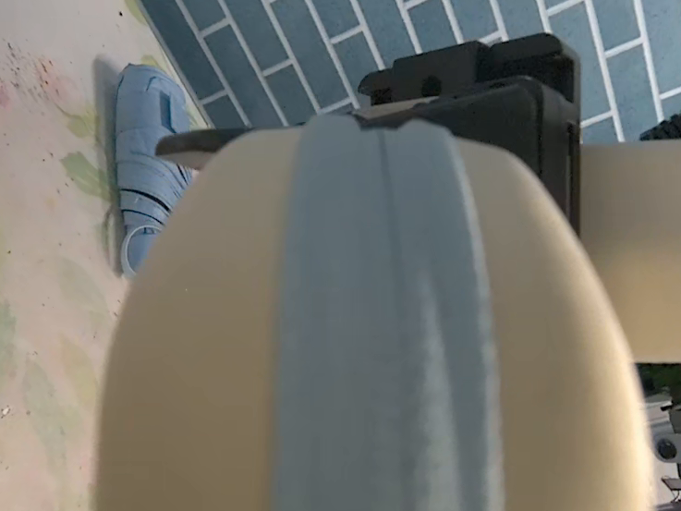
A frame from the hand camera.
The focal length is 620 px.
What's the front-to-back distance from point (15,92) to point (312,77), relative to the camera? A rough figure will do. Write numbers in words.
Twenty-nine centimetres.

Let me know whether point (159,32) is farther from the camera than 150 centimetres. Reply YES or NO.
NO.

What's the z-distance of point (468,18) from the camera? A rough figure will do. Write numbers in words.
Sixty-one centimetres.

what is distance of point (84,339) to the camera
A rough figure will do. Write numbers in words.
Thirty-seven centimetres.

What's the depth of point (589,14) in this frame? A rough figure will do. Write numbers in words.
Sixty centimetres.

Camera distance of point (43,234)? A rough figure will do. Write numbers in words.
Thirty-six centimetres.

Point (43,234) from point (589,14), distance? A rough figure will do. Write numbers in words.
Fifty-three centimetres.

